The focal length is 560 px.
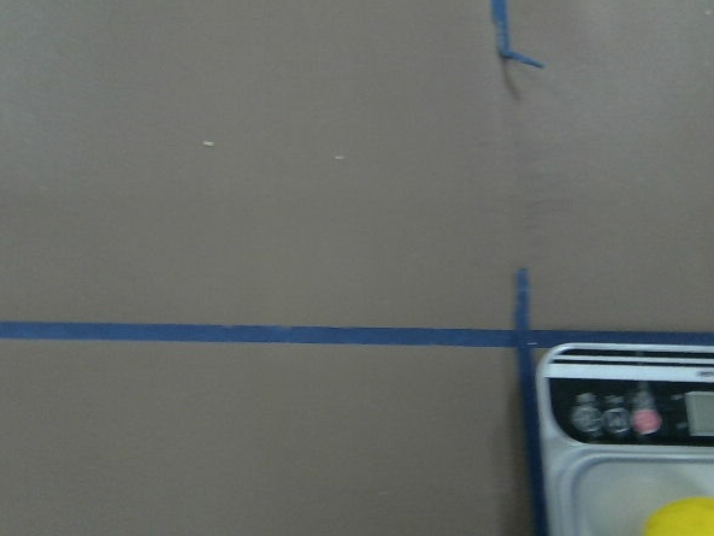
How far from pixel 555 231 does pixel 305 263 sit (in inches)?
5.92

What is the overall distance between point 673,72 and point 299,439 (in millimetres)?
322

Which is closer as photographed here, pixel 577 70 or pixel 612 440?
pixel 612 440

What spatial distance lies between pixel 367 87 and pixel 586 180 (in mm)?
147

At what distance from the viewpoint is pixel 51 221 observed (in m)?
0.339

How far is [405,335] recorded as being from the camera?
323mm

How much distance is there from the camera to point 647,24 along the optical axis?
361mm

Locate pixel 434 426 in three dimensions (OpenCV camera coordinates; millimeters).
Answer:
(43, 89, 314)

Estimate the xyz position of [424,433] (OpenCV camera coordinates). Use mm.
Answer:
(38, 92, 314)

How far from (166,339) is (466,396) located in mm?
176

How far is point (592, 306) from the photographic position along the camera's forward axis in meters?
0.326

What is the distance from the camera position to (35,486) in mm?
311

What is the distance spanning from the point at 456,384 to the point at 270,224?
0.473 feet

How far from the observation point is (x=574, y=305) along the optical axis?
12.85 inches

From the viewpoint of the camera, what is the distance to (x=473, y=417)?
315mm

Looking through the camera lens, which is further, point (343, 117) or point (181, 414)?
point (343, 117)

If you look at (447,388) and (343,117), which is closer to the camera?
(447,388)

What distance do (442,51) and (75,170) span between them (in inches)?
9.57

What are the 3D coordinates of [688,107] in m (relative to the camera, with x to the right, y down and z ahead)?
(0.206, -0.100, 0.350)

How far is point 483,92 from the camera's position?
0.352 metres

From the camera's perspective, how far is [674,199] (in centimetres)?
33.8
